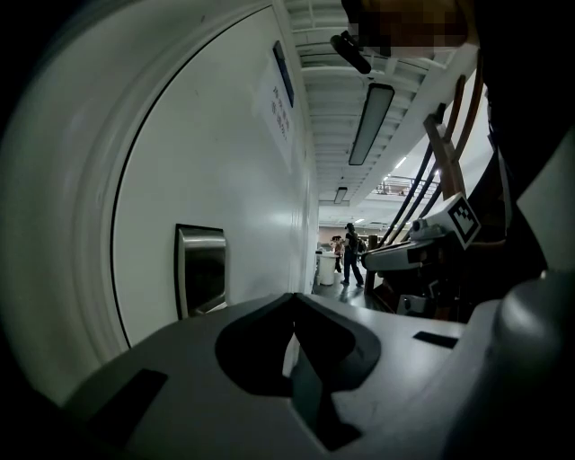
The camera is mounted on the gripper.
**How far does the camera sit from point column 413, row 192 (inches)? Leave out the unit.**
50.5

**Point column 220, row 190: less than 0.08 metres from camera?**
nope

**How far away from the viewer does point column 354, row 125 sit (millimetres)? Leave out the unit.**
1365

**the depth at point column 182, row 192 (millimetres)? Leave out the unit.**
116

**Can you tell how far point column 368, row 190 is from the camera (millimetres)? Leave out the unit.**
2903

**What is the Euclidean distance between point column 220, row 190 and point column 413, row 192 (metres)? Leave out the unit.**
1.996

